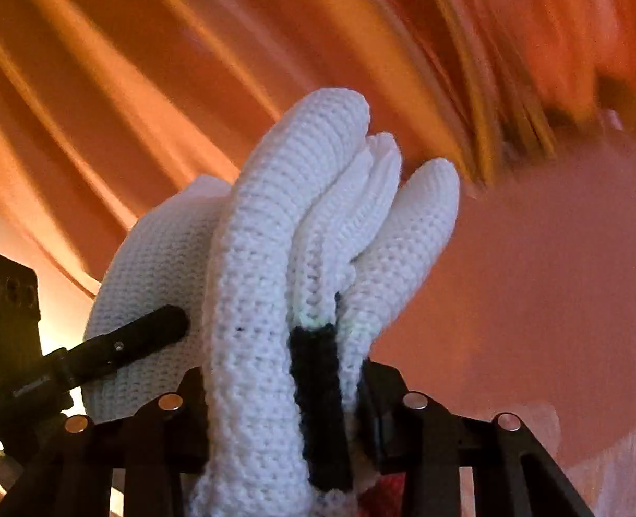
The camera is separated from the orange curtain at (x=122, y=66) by 35.7 centimetres.
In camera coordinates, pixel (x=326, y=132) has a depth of 10.4 centimetres.
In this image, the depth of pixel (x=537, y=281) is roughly 33.8 centimetres.
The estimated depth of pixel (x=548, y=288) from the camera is 32.3 centimetres.
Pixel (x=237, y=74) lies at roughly 37.3 centimetres from the camera.
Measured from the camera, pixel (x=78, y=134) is 42.3 centimetres away.
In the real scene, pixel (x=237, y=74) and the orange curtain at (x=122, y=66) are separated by 19.1 centimetres, point to point.
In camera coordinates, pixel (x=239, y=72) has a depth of 36.8 centimetres.
